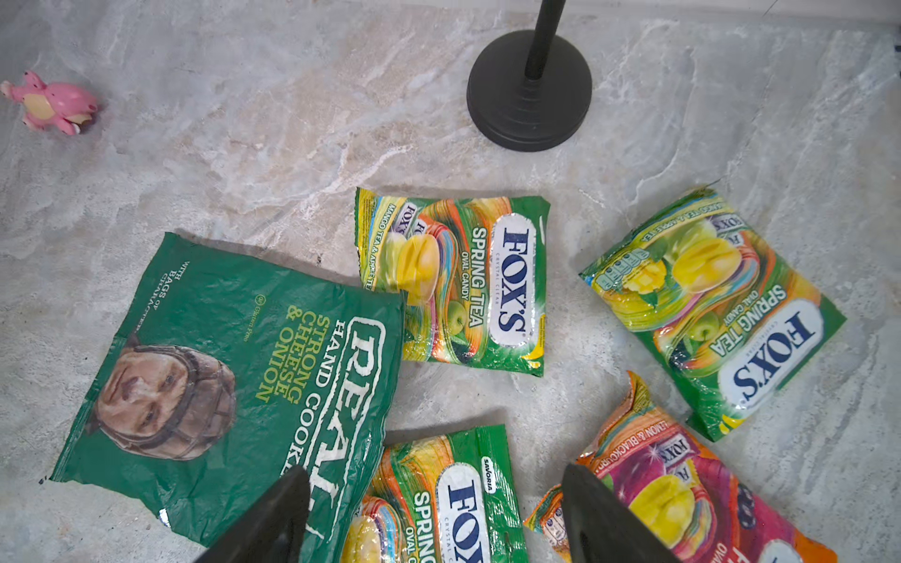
To land the fingertips on the black microphone stand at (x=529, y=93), translate the gripper 81 millimeters to the right, 115 millimeters up and 272 millimeters forward.
The distance separating the dark green crisp packet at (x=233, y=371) from the fingertips is 221 millimeters.
